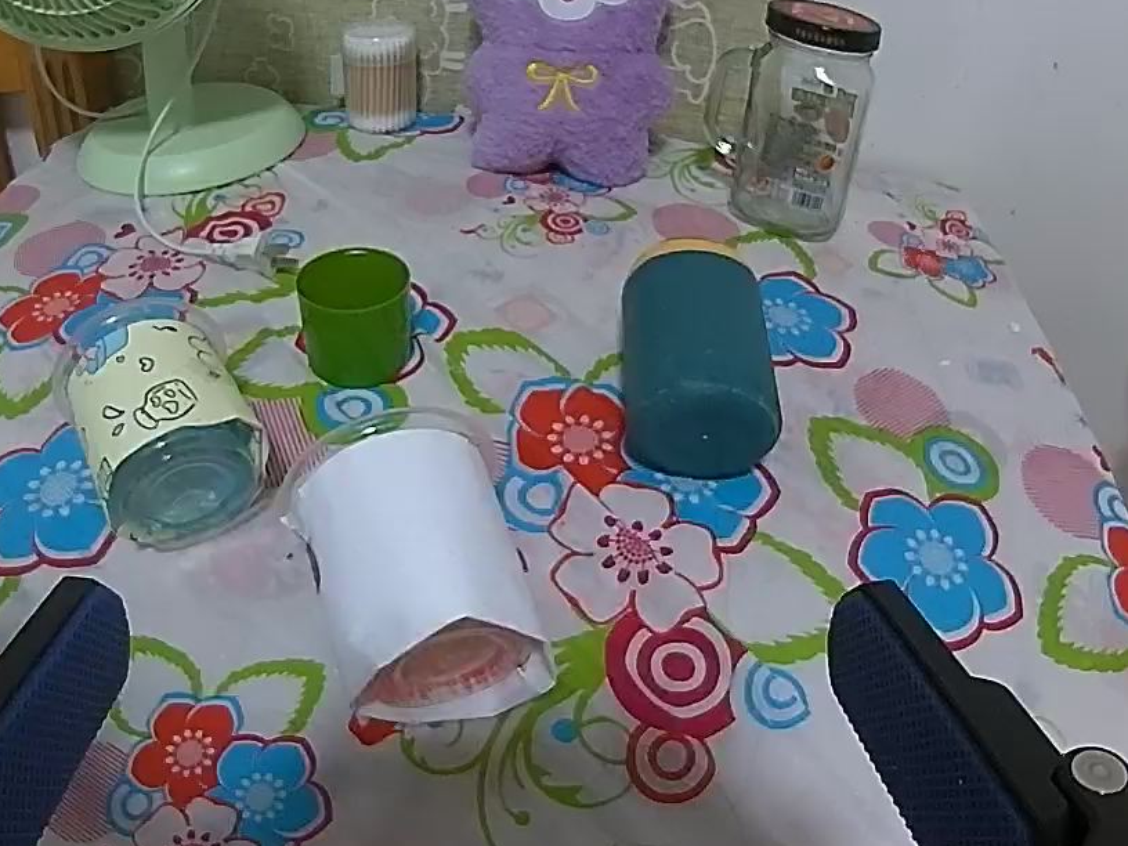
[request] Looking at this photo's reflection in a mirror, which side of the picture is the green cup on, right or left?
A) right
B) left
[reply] A
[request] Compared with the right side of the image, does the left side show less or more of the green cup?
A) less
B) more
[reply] B
